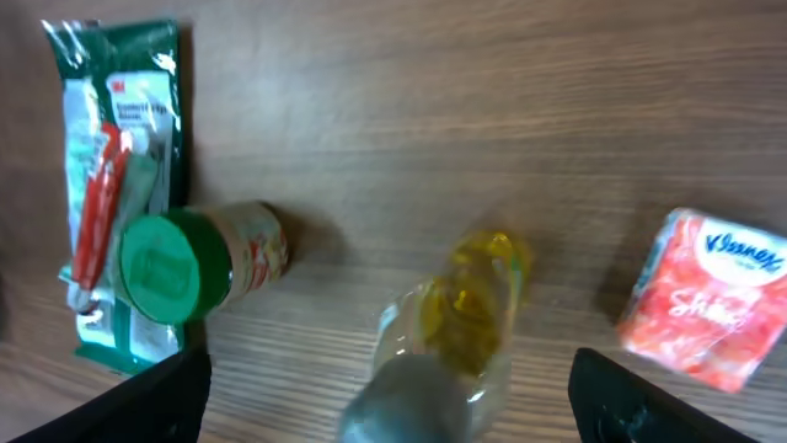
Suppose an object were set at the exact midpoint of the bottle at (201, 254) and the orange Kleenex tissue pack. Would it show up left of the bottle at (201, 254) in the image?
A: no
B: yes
A: no
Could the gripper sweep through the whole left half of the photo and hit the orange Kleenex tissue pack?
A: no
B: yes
A: no
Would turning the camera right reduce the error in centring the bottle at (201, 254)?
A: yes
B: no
B: no
